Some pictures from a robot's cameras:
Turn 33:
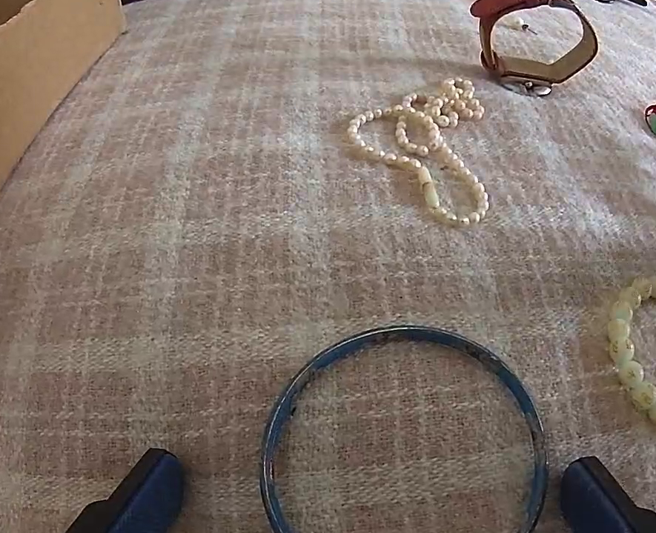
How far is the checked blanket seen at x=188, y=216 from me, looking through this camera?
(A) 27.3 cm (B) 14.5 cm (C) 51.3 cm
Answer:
(B)
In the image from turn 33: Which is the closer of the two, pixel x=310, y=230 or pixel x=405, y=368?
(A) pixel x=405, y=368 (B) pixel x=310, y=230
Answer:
(A)
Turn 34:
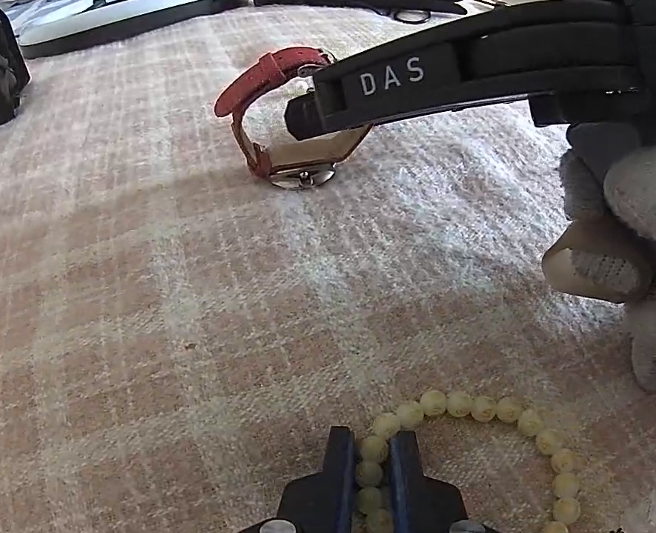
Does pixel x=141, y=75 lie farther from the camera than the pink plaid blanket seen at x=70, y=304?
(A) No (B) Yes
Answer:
(B)
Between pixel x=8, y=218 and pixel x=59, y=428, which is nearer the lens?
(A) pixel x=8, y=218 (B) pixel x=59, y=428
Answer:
(B)
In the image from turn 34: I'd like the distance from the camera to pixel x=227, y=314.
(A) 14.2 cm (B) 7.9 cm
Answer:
(A)
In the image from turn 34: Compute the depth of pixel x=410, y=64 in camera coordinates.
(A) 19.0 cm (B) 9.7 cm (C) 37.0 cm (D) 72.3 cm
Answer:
(B)
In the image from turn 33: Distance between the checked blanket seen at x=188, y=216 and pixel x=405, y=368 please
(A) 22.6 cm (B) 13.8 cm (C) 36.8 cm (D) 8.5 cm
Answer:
(D)
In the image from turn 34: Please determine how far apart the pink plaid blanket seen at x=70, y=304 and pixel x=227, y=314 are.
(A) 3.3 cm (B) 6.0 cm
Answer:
(B)
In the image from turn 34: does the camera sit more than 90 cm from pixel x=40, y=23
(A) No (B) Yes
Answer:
(A)
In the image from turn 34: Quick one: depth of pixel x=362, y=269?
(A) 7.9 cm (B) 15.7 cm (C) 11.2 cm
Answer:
(B)
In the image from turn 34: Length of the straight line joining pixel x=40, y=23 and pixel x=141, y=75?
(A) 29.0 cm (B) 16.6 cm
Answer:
(A)
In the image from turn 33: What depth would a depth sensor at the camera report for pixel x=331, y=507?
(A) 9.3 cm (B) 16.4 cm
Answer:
(A)
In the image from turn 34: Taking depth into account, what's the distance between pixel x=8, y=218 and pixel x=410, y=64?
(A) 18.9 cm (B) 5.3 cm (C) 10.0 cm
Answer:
(A)
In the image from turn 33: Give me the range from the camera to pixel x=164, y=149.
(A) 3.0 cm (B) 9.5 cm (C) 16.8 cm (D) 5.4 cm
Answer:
(C)
